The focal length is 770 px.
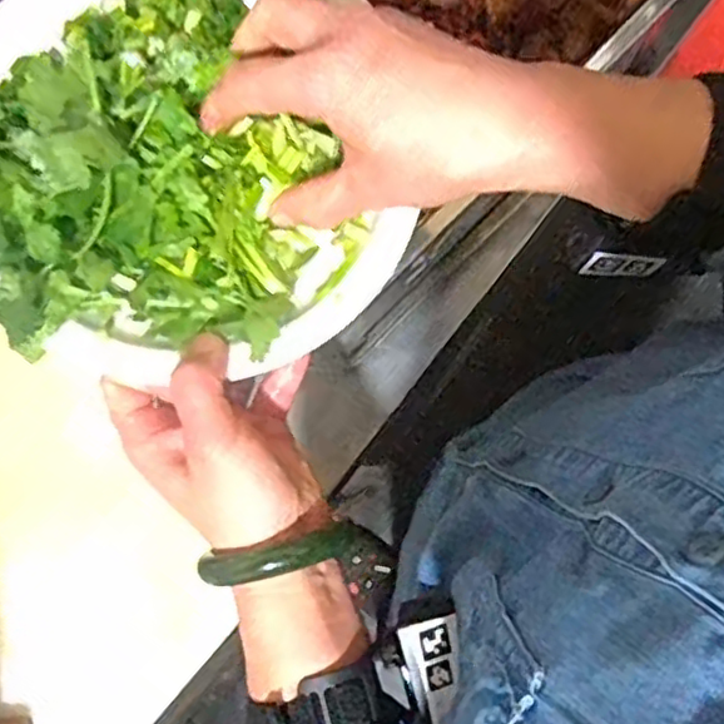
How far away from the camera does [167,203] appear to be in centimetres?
35.8

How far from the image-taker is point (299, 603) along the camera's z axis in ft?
1.137

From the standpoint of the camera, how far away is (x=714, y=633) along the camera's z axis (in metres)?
0.170

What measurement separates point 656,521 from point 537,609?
0.043 meters

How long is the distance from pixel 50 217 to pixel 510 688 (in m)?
0.280

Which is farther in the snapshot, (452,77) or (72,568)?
(72,568)

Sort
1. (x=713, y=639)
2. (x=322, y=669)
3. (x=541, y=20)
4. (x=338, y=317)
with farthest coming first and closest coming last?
(x=541, y=20)
(x=338, y=317)
(x=322, y=669)
(x=713, y=639)

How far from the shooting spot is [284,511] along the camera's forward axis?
346 millimetres

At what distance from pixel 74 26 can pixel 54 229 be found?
104 millimetres

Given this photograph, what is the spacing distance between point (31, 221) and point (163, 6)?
128 millimetres

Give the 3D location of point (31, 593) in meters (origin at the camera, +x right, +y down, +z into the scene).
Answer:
(-0.319, 0.226, 0.756)

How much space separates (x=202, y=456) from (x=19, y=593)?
52.2cm

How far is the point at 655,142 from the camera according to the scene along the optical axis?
1.016 feet

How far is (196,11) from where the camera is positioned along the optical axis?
1.276 feet

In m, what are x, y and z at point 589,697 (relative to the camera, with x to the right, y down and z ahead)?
(0.056, 0.083, 0.179)

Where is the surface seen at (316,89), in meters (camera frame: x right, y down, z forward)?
(-0.017, -0.106, 0.323)

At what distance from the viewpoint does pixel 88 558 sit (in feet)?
2.616

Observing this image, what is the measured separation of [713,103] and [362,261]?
0.537ft

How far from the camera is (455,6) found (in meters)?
0.498

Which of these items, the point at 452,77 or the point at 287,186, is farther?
the point at 287,186

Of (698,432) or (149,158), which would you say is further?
(149,158)

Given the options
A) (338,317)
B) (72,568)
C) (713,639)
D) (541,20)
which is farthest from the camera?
(72,568)

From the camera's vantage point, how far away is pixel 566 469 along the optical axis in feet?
0.959
